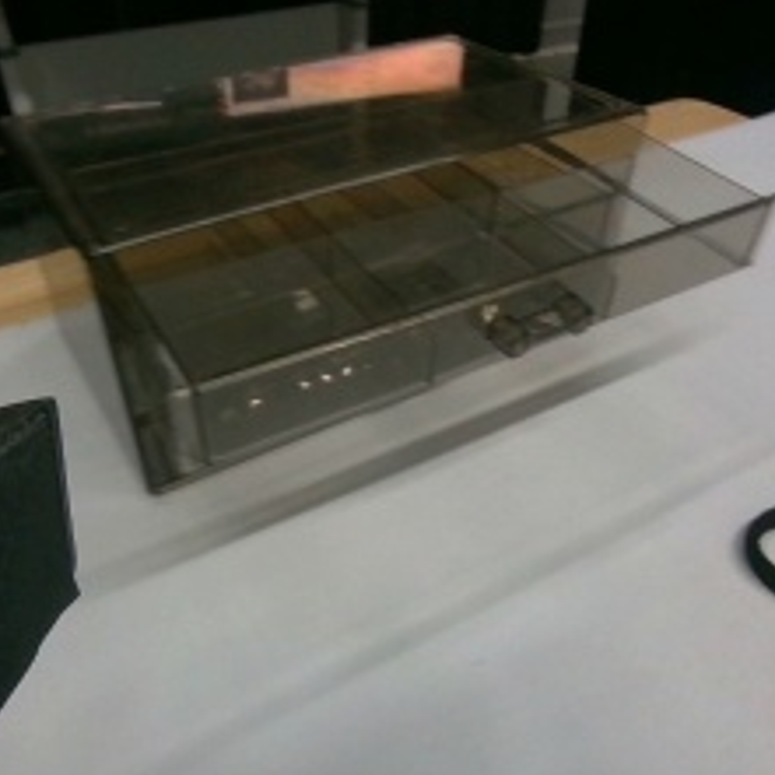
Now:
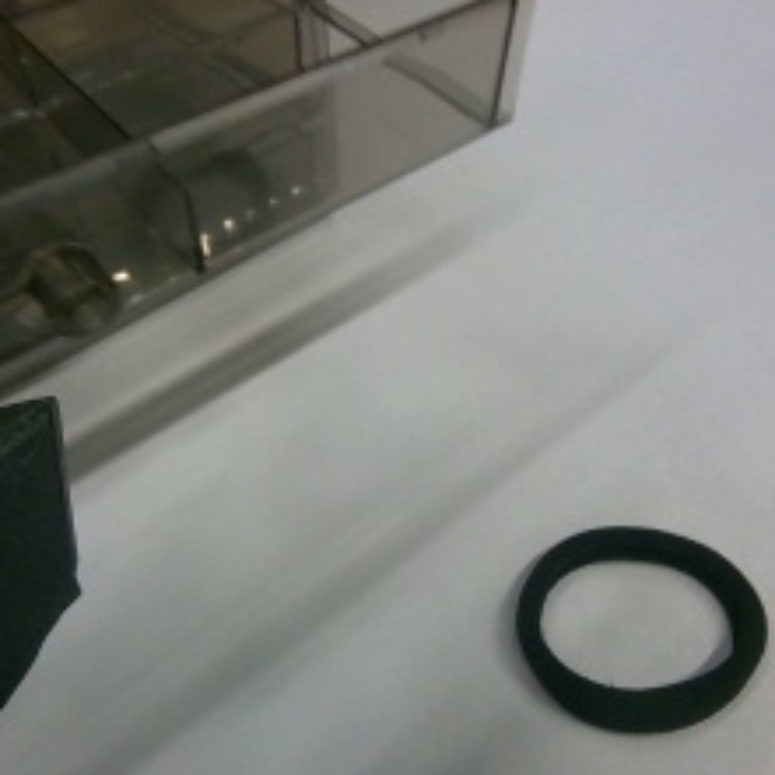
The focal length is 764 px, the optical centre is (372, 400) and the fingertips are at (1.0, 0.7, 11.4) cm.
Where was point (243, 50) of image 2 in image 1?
[569, 218]
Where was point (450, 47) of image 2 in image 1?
[727, 226]
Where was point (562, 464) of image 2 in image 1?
[763, 473]
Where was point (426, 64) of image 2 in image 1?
[708, 235]
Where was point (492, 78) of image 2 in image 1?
[747, 243]
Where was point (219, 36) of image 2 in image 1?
[552, 210]
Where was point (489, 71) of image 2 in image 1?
[745, 239]
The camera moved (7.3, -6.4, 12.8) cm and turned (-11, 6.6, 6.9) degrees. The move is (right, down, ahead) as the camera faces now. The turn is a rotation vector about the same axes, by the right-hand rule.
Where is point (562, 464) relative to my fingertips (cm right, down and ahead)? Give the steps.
In image 1: (763, 473)
Lens distortion: small
Without the rotation = (763, 473) rotated by (11, -6.6, -6.9) degrees = (656, 286)
Parallax in y = 286 - 464 = -178 px
Pixels from centre = 286 - 400 = -114 px
Depth = (focal length * move down - pixels from centre * move ahead) / parallax = (764 * (-6.4) - (-114) * 12.8) / (-178) = (-4889.6 - (-1459.2)) / (-178) = -3430.4 / (-178) = 19.3 cm
Right of the camera = (x - centre x) * depth / focal length = (562 - 372) * 19.3 / 764 = 4.8 cm
Down from the camera = (y - centre y) * depth / focal length = (464 - 400) * 19.3 / 764 = 1.6 cm
From the fingertips = (right, down, depth) - fingertips = (4.8, 1.6, 19.3) - (1.0, 0.7, 11.4) = (3.8, 0.9, 7.9) cm
Between the fingers? no
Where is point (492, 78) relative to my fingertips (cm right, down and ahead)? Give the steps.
In image 1: (747, 243)
Lens distortion: small
Without the rotation = (747, 243) rotated by (11, -6.6, -6.9) degrees = (633, 53)
Parallax in x = 633 - 492 = 141 px
Pixels from centre = 633 - 372 = 261 px
Depth = (focal length * move right - pixels from centre * move ahead) / parallax = (764 * 7.3 - 261 * 12.8) / 141 = (5577.2 - 3340.8) / 141 = 2236.4 / 141 = 15.9 cm
Right of the camera = (x - centre x) * depth / focal length = (492 - 372) * 15.9 / 764 = 2.5 cm
Down from the camera = (y - centre y) * depth / focal length = (78 - 400) * 15.9 / 764 = -6.7 cm
From the fingertips = (right, down, depth) - fingertips = (2.5, -6.7, 15.9) - (1.0, 0.7, 11.4) = (1.5, -7.4, 4.5) cm
Between the fingers? no
